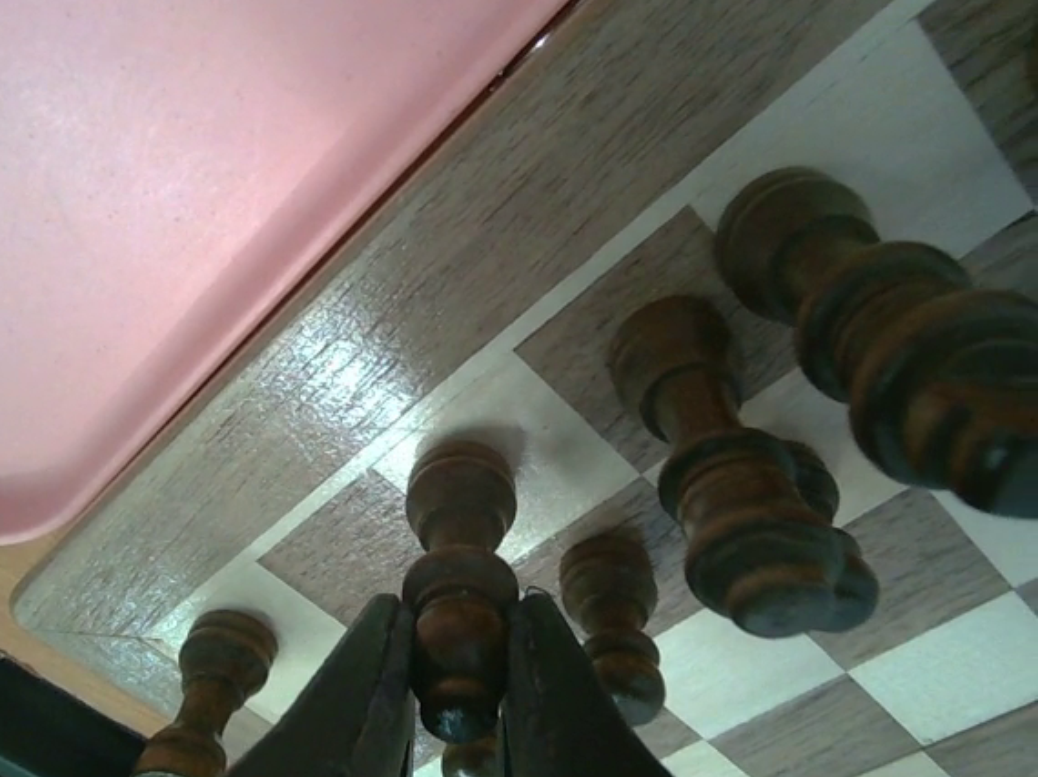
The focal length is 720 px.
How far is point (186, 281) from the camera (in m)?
0.124
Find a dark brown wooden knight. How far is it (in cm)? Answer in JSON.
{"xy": [931, 355], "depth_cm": 5.1}
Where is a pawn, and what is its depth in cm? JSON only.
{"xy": [607, 572], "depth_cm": 11.3}
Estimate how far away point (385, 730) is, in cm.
6.7
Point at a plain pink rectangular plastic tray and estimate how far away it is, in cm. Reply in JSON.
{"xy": [130, 137], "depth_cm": 11.3}
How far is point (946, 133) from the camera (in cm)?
8.5
